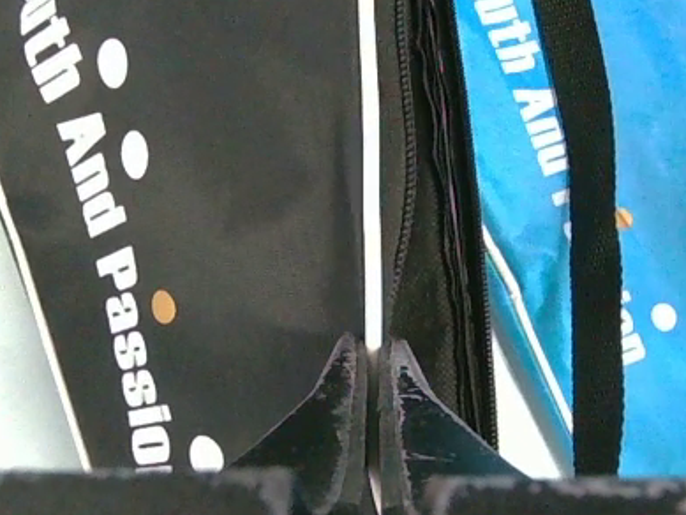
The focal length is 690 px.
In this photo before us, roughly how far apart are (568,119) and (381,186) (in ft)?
0.455

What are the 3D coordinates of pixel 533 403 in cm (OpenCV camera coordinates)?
(7.2, 5.5, 25.6)

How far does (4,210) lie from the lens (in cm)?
22.3

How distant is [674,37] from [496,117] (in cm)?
7.5

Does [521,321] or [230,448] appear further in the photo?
[521,321]

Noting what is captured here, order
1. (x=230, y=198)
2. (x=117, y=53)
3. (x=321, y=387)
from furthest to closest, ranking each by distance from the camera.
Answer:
(x=117, y=53)
(x=230, y=198)
(x=321, y=387)

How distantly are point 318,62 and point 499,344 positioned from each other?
14.4 cm

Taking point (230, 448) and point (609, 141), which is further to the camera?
point (609, 141)

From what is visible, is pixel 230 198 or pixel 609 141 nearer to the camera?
pixel 230 198

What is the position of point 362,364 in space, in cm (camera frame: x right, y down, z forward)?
(0.4, 2.0, 12.6)

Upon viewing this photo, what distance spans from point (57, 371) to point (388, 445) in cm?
15.6

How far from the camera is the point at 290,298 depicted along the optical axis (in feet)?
0.525

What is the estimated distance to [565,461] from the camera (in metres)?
0.255

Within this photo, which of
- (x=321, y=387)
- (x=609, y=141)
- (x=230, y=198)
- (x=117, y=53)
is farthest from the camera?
(x=609, y=141)

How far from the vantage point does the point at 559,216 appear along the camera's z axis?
0.244 metres

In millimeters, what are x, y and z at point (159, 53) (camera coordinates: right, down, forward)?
(-47, -52, 182)

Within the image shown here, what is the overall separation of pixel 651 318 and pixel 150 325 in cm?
17.6

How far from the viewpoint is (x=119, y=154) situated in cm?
19.0

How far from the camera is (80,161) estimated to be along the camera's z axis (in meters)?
0.200

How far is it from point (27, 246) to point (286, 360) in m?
0.104

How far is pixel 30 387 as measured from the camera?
0.244 m

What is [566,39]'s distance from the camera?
0.800 ft

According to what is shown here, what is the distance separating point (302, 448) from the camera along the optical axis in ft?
0.288
